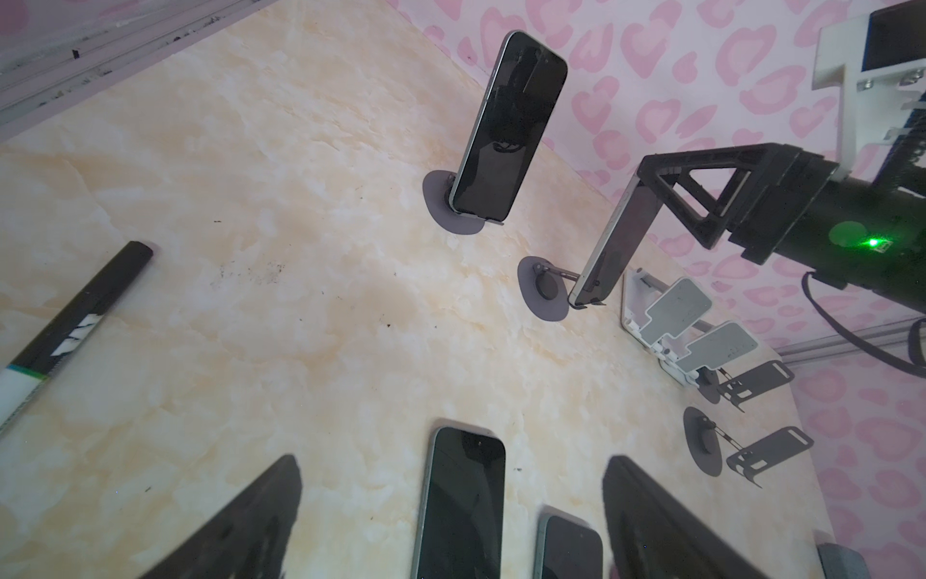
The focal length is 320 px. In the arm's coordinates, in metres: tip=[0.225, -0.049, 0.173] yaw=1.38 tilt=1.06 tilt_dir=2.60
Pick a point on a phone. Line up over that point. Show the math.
Phone: pixel (528, 73)
Where the gripper would land: (325, 473)
Offset right in the image ~ 0.085 m
Offset up in the image ~ 0.283 m
Image right, in the arm's axes = (cos(yaw), sin(yaw)) = (cos(1.38), sin(1.38)) = (0.190, 0.982)
Image up, in the arm's axes = (-sin(yaw), cos(yaw)) = (-0.982, 0.190)
Move = offset right * image right + offset up * image up = 0.085 * (0.190, 0.982) + 0.283 * (-0.982, 0.190) = (-0.262, 0.137) m
Target = tip + move = (0.225, -0.049) + (-0.262, 0.137) = (-0.037, 0.088) m
Distance to move = sqrt((-0.262)**2 + 0.137**2) = 0.296 m
Lined up already (within 0.02 m)? 0.296 >= 0.02, so no
